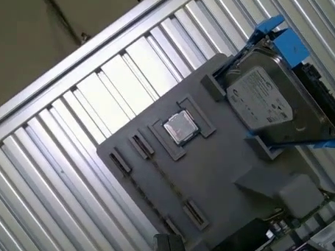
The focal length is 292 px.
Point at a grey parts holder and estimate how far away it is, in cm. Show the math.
Pixel: (205, 181)
Opposite edges: (143, 210), (247, 131)
Span in pixels = sqrt((247 - 143)^2 + (210 - 131)^2) = 131 px
Physical span ≈ 16.7 cm
Depth = focal length * physical span / span in pixels = 292 * 16.7 / 131 = 37.2 cm
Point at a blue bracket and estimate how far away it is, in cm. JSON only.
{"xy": [291, 47], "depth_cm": 21.7}
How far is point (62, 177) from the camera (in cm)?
37.6
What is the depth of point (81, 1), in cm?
112.5
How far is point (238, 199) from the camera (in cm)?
37.1
